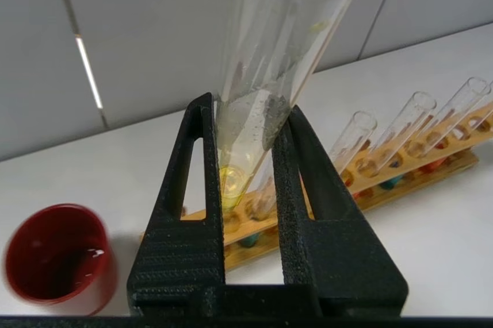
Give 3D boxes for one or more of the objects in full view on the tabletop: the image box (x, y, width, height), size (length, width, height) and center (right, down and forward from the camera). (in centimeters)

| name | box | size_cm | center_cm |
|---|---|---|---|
| red cup | [4, 204, 113, 111] | [8.2, 8.0, 8.9] | [-15.8, 9.5, 33.2] |

